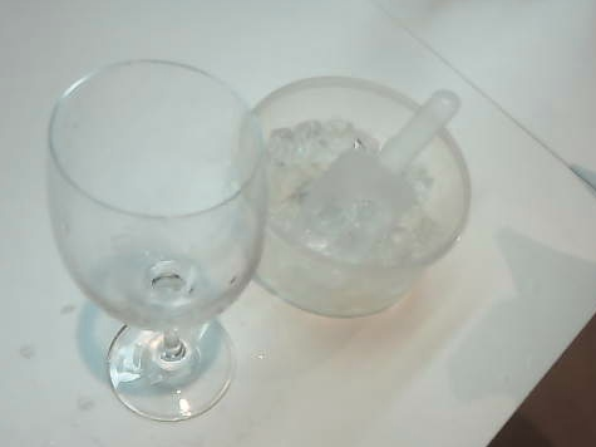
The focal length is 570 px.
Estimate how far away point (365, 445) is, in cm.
35.4
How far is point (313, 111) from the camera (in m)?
0.394
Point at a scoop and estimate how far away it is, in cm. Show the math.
Location: (358, 201)
Edge pixels: (364, 152), (415, 204)
Size in the image = √((415 - 364)² + (204 - 152)²) = 73 px
Real size ≈ 4.7 cm
Distance from the camera = focal length × real size / size in the image = 570 × 4.7 / 73 = 36.7 cm
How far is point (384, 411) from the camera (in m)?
0.367
